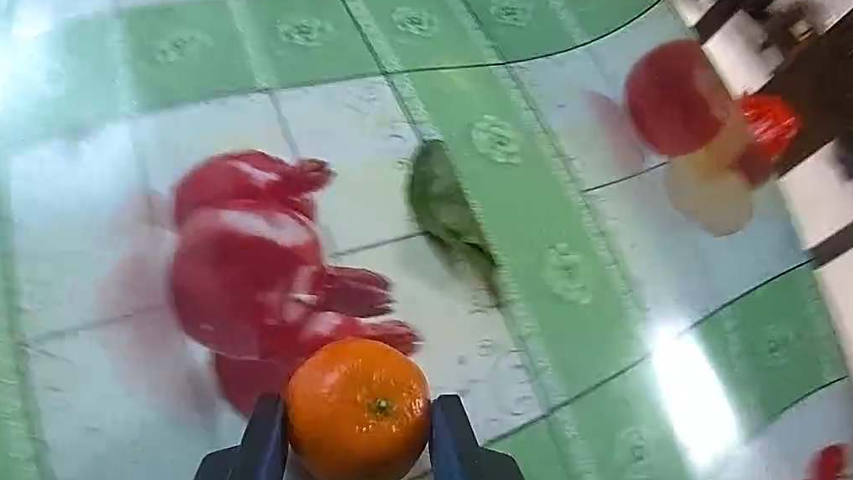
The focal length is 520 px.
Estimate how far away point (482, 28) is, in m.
0.215
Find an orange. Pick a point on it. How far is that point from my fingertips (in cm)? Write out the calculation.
Where the fingertips would meet: pixel (355, 423), depth ~ 13.1 cm
Orange: pixel (359, 412), depth ~ 11.1 cm
Forward = object depth - fingertip depth = 11.1 - 13.1 = -2.0 cm
Right of the fingertips ~ 0.1 cm
Down from the fingertips ~ -0.8 cm
Total distance = sqrt(forward**2 + right**2 + down**2) = sqrt((-2.0)**2 + 0.1**2 + (-0.8)**2) = 2.2 cm
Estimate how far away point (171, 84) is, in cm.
16.5
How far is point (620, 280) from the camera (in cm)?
17.9
